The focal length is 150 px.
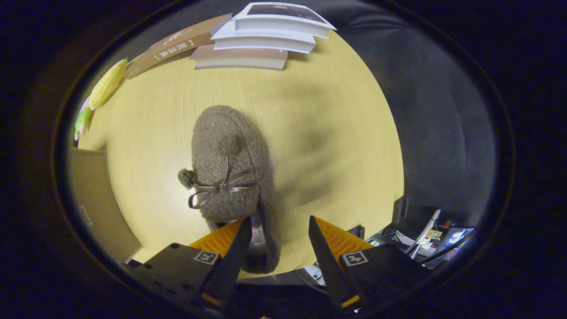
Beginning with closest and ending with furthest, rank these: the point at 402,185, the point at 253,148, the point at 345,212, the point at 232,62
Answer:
the point at 253,148, the point at 232,62, the point at 345,212, the point at 402,185

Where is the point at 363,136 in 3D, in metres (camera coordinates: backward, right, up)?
(-0.247, 0.146, 0.063)

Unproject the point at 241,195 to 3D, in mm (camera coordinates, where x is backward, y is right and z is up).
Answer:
(-120, -40, -30)

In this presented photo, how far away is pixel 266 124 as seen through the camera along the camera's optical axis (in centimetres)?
20.3

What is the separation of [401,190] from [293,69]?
15.77 inches

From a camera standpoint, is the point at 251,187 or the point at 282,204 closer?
the point at 251,187

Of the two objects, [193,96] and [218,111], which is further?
[193,96]

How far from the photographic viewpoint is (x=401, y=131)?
27.4cm

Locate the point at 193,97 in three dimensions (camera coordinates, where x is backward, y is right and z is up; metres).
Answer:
(-0.171, -0.148, 0.123)

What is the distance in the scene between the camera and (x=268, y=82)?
201 millimetres

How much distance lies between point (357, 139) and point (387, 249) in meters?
0.23

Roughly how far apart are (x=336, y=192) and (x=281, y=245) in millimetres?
140

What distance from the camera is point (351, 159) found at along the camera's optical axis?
23.9cm

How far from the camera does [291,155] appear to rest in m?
0.21

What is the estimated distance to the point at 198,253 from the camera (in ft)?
0.20

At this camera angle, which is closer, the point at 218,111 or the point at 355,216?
the point at 218,111

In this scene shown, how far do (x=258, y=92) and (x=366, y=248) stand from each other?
0.25m

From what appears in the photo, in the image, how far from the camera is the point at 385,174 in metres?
0.26

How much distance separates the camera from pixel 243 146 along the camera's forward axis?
0.443ft

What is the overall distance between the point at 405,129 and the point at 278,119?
1.049ft

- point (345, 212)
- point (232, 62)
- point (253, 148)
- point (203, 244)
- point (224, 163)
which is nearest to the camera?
point (203, 244)

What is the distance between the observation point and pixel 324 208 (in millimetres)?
227

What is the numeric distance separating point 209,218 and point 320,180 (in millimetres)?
170
